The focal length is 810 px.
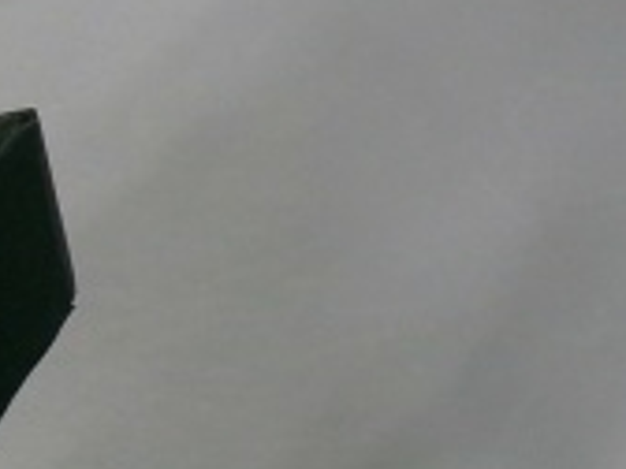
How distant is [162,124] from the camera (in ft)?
0.698

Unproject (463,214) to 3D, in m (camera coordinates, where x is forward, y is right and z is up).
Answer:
(0.186, 0.036, 0.005)

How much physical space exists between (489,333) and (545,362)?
0.044 feet

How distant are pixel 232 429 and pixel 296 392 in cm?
1.5

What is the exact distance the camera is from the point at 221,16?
22.7cm

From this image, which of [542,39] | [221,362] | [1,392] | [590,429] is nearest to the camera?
[1,392]

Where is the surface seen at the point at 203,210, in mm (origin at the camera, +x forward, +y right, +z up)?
(199, -26, 6)

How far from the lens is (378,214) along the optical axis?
0.624 feet

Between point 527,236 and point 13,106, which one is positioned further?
point 13,106

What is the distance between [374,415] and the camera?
0.169 metres

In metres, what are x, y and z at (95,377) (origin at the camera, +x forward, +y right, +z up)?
(0.184, -0.047, -0.031)

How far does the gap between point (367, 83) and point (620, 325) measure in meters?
0.088

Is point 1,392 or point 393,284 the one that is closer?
point 1,392

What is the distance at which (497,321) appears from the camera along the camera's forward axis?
17.3cm

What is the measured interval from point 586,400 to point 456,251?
4.4cm

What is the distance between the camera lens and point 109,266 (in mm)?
196

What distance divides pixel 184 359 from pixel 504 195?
0.267 ft

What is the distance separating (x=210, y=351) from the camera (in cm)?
18.2

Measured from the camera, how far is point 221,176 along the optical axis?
0.665 ft

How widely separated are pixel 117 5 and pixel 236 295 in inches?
3.91

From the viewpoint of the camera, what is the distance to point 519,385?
16.6cm

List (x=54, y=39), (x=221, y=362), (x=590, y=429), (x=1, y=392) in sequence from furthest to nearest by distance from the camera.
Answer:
1. (x=54, y=39)
2. (x=221, y=362)
3. (x=590, y=429)
4. (x=1, y=392)

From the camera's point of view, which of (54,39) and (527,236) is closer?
(527,236)
